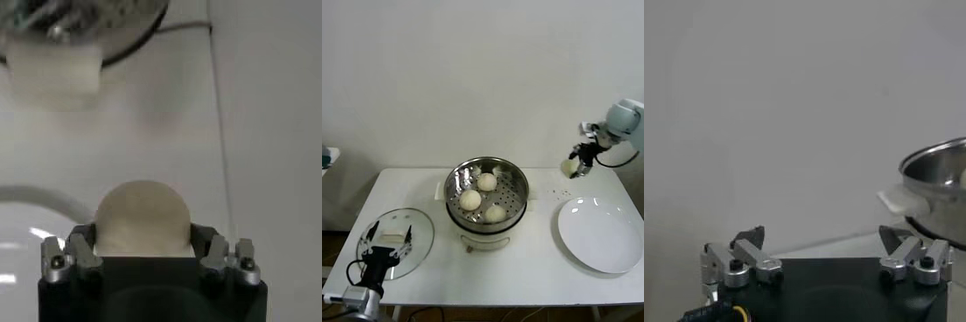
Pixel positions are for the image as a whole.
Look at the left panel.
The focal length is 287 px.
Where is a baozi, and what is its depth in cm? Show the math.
Location: (143, 219)
Edges: (94, 218), (190, 218)
Size in pixels = 190 − 94 = 96 px
True size ≈ 7.5 cm
Distance from the camera = focal length × true size ÷ size in pixels = 287 × 7.5 ÷ 96 = 22.4 cm
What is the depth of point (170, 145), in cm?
48.5
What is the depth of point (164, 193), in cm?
22.7
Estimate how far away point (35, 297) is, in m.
0.40
